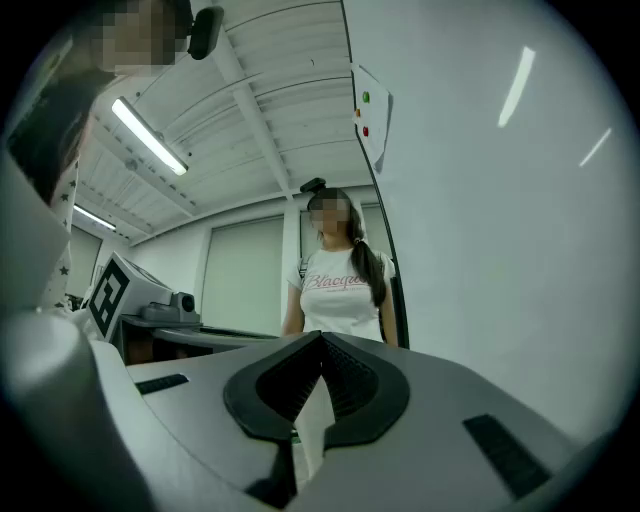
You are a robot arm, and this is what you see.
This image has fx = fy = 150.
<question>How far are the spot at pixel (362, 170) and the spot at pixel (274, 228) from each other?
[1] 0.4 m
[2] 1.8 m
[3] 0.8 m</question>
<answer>2</answer>
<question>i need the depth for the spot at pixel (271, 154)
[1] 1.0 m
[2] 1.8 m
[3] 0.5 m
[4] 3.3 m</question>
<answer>2</answer>
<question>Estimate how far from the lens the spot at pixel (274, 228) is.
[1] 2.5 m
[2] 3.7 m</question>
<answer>1</answer>
